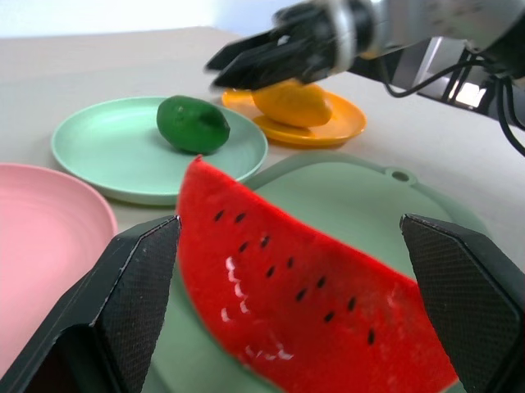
Based on the photo, the length of the green fruit at (195, 127) is estimated at 2.9 in.
In this photo, of the watermelon and the yellow plate, the one closer to the camera is the watermelon.
The estimated width of the green fruit at (195, 127) is 2.0 in.
The Euclidean distance from the yellow fruit at (290, 102) to the green fruit at (195, 127) measures 4.8 in.
Comparing the green fruit at (195, 127) with the yellow fruit at (290, 102), the nearer to the camera is the green fruit.
